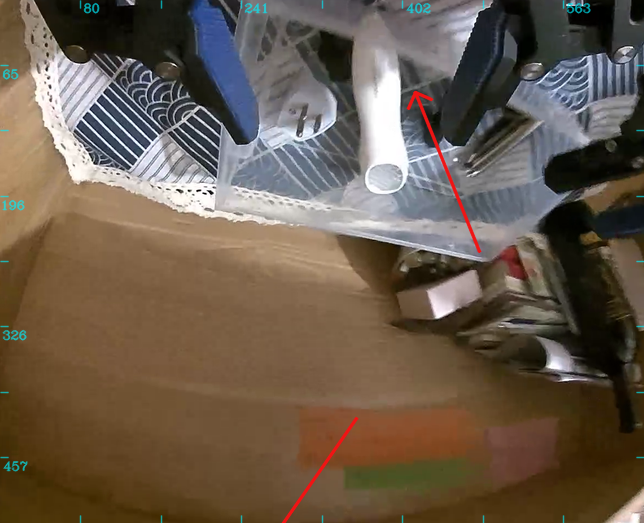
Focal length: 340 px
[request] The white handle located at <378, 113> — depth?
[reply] approximately 21.9 centimetres
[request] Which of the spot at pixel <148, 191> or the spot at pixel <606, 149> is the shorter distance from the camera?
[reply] the spot at pixel <606, 149>
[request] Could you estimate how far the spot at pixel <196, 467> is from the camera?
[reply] approximately 25.5 centimetres
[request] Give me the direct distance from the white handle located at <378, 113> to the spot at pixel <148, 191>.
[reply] approximately 24.7 centimetres
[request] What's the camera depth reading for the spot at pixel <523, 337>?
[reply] approximately 33.6 centimetres
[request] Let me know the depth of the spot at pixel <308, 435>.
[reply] approximately 30.4 centimetres
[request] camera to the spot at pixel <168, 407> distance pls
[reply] approximately 27.5 centimetres
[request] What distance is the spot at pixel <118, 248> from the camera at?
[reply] approximately 32.8 centimetres
